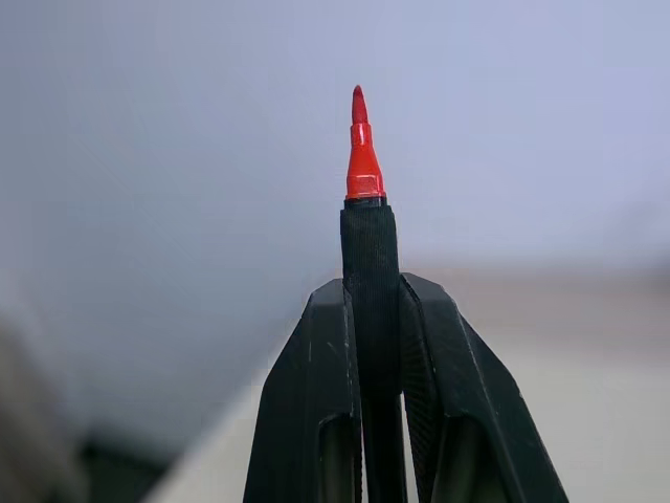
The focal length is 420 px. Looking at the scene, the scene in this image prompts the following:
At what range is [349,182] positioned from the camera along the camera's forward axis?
0.328 feet

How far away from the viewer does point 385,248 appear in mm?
93

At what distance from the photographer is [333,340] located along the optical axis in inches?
2.84

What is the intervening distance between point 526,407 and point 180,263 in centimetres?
82.4

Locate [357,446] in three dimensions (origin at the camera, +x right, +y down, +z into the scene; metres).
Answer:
(0.003, 0.029, 0.062)

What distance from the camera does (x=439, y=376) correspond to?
0.063 meters

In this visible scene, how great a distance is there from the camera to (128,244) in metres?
0.842

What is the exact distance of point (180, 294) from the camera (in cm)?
84.5

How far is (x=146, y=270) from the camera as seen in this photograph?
2.791ft

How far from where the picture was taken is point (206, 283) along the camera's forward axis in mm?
812

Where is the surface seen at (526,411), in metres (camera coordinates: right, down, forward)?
(0.029, 0.024, 0.062)

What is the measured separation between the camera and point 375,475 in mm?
93

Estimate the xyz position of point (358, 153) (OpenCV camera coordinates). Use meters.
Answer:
(0.006, -0.025, 0.103)
